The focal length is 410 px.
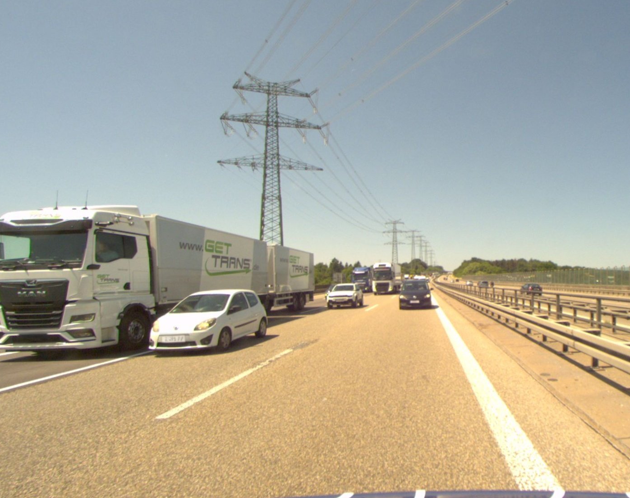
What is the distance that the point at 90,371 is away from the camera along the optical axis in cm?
999

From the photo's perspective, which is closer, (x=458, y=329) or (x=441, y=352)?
(x=441, y=352)

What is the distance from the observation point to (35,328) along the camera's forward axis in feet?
35.7

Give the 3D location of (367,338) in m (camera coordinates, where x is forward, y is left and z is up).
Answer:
(11.68, -1.58, -2.60)

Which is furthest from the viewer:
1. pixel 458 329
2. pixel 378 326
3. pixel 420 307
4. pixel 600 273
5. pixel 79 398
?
pixel 600 273

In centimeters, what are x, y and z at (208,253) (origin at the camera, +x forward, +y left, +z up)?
(1558, 337, -21)

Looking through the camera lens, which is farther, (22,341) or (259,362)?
(22,341)

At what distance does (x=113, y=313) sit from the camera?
11.4 metres

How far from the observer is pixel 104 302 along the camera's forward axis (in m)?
11.1

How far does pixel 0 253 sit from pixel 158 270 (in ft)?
10.1

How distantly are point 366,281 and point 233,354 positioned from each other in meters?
51.0

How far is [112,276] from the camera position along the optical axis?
1141cm

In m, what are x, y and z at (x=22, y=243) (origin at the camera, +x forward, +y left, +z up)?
(12.14, 6.69, 0.04)

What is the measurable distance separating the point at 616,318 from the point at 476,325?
17.1 feet

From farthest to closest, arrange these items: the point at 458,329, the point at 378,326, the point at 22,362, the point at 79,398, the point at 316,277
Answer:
the point at 316,277, the point at 378,326, the point at 458,329, the point at 22,362, the point at 79,398

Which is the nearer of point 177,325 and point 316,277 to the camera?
point 177,325

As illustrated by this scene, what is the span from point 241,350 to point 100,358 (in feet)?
10.9

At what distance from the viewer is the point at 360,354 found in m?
9.30

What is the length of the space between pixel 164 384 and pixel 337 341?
195 inches

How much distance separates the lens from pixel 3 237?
1133 centimetres

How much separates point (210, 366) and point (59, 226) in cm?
485

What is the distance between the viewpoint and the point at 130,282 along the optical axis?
11944mm

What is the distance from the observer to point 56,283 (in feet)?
35.5
